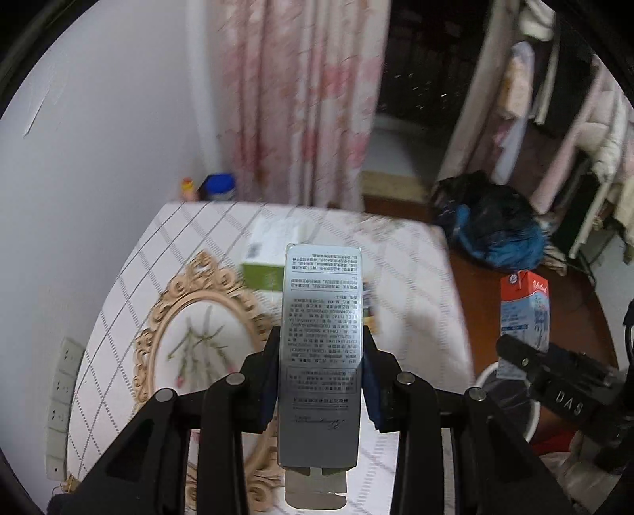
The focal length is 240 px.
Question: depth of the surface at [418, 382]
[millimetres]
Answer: About 69 millimetres.

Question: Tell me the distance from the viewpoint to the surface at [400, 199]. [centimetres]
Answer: It's 124.9 centimetres away.

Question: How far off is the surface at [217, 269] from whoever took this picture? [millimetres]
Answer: Close to 338 millimetres.

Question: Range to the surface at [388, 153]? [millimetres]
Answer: Close to 1647 millimetres.

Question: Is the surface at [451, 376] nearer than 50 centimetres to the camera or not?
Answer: Yep

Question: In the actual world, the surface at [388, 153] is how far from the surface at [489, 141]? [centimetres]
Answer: Roughly 95.4 centimetres in a straight line.

